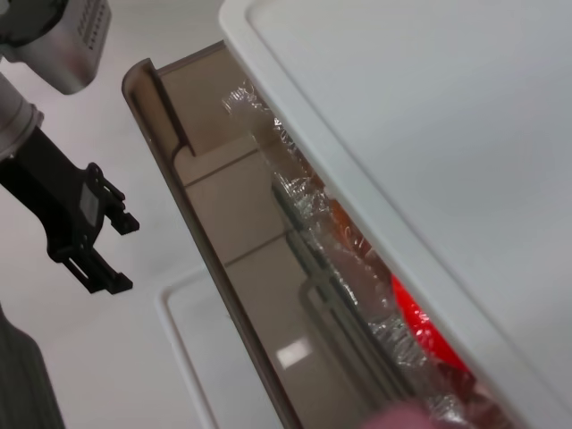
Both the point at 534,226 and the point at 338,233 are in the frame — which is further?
the point at 338,233

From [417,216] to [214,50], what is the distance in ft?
0.494

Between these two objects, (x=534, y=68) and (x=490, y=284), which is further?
(x=534, y=68)

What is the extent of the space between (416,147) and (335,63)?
0.208ft

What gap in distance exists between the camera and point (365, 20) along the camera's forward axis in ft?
0.950

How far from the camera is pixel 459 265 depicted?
21.7 cm

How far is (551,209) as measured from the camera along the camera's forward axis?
0.229m

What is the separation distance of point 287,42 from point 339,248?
110 millimetres

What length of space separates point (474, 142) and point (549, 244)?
0.055 meters

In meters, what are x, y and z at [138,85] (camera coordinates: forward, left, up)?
(0.310, 0.074, 0.069)

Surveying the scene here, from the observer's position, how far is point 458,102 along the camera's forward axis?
0.261 meters

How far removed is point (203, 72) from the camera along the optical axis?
0.314 metres

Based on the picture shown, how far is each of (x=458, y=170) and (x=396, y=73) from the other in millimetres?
61

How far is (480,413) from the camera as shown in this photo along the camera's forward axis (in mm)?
238

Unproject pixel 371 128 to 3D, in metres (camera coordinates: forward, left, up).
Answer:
(0.258, -0.046, 0.038)

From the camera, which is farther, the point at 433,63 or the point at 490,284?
the point at 433,63

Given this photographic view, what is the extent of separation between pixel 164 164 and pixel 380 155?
0.360ft

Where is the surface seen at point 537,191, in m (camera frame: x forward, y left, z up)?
(0.234, -0.111, 0.007)

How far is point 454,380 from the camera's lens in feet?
0.797

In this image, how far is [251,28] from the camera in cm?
29.5

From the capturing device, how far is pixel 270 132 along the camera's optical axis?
31.7cm
